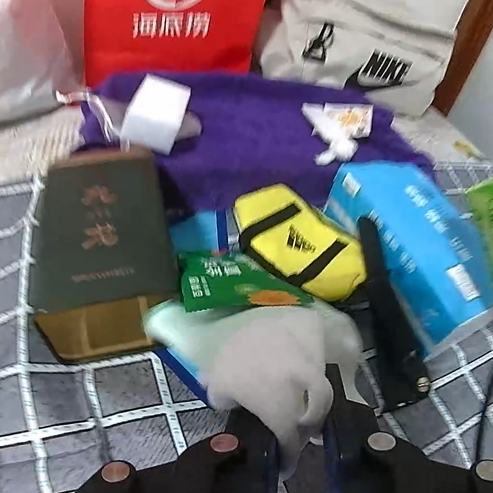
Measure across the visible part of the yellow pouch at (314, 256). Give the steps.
Real size ≈ 10.9 cm
Edge pixels: (237, 199), (358, 289)
Size in the image = √((358 - 237)² + (289 - 199)²) = 151 px
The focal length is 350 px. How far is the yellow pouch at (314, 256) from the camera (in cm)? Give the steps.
Depth = focal length · real size / size in the image = 350 · 10.9 / 151 = 25.3 cm
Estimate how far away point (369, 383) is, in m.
0.222
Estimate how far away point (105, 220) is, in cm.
16.6
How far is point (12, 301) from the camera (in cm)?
17.3
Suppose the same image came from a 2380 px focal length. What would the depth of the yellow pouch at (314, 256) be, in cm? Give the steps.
Depth = focal length · real size / size in the image = 2380 · 10.9 / 151 = 171.8 cm
